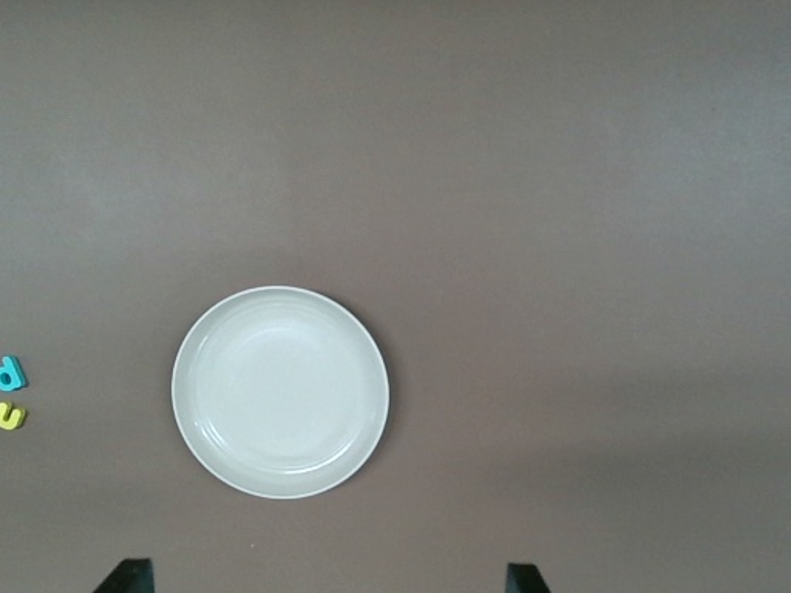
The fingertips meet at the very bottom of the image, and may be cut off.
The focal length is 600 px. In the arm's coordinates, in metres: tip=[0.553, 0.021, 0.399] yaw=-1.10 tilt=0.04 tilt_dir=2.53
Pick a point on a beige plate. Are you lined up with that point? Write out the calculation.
Beige plate: pixel (281, 391)
Spot straight below the gripper: (374, 367)
Gap right in the picture ≈ -0.088 m
Gap up in the picture ≈ -0.025 m
Picture right, in the arm's axes = (cos(yaw), sin(yaw)) = (cos(-1.10), sin(-1.10)) = (0.454, -0.891)
Picture up, in the arm's axes = (-sin(yaw), cos(yaw)) = (0.891, 0.454)
Move = gap right × picture right + gap up × picture up = -0.088 × (0.454, -0.891) + (-0.025) × (0.891, 0.454) = (-0.062, 0.067) m
Goal = tip + move = (0.553, 0.021) + (-0.062, 0.067) = (0.491, 0.088) m
Distance to move = √((-0.062)² + 0.067²) = 0.091 m
Lined up (within 0.02 m)? 0.091 ≥ 0.02, so no
